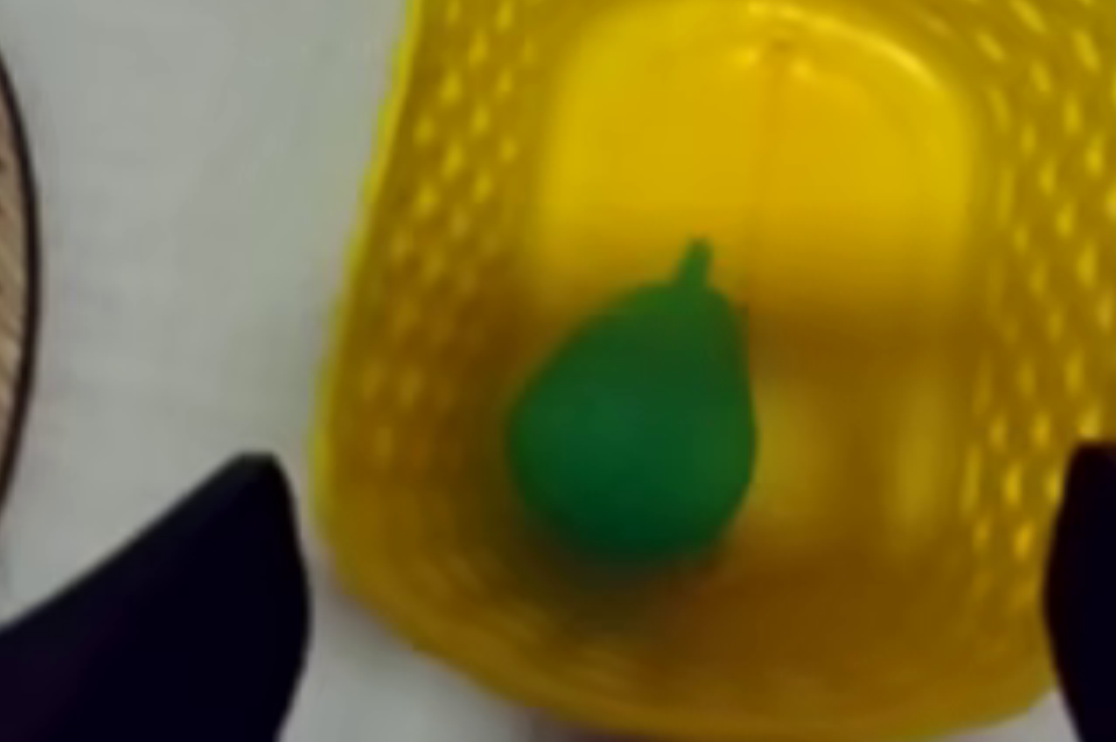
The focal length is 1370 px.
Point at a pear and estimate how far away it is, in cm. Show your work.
Location: (638, 425)
Edges: (531, 518), (748, 365)
Apparent size = sqrt((748 - 531)^2 + (518 - 365)^2) = 266 px
Physical size ≈ 6.6 cm
Distance from the camera = focal length * physical size / apparent size = 1370 * 6.6 / 266 = 34.0 cm
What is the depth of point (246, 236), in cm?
37.1
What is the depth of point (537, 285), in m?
0.37
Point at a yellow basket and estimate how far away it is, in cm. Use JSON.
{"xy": [411, 232], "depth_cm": 30.4}
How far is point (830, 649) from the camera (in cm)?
32.1
